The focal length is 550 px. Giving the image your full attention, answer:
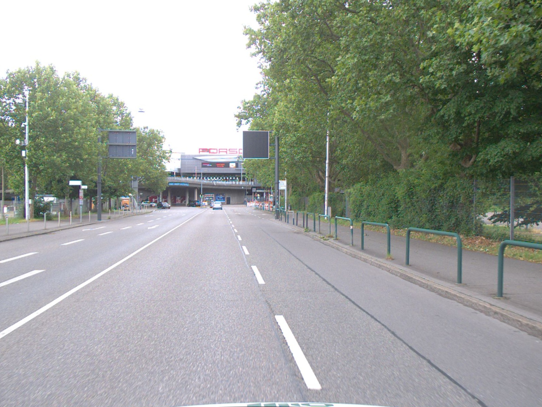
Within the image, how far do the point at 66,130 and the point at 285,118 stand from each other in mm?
17946

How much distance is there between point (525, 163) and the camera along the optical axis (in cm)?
1869

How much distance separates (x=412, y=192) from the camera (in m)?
25.8

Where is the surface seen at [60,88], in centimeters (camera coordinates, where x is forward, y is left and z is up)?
(4317, 1675, 870)

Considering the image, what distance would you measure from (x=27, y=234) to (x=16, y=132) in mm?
26254

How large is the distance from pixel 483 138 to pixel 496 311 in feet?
40.7

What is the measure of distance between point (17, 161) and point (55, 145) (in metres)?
3.38

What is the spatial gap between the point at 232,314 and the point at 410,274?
5381mm

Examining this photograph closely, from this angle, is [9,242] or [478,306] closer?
[478,306]

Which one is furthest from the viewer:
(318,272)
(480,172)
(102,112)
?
(102,112)

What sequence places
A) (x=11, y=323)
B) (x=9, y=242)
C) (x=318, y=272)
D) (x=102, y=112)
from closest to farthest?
(x=11, y=323) → (x=318, y=272) → (x=9, y=242) → (x=102, y=112)

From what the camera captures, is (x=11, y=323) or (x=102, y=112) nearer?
(x=11, y=323)

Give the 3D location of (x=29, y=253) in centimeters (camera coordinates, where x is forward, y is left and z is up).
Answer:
(1722, 765, -151)

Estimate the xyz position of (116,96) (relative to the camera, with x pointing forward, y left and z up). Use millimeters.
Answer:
(70202, 19950, 13139)

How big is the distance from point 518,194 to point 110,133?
3812 cm

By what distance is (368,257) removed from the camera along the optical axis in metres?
15.3

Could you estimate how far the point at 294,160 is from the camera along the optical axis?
54.5m

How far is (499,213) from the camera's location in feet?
70.5

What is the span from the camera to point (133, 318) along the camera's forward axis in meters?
7.26

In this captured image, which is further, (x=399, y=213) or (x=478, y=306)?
(x=399, y=213)

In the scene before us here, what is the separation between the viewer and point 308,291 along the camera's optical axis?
9741 millimetres

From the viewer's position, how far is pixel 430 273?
1171cm

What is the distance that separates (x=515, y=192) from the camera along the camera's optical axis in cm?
1748
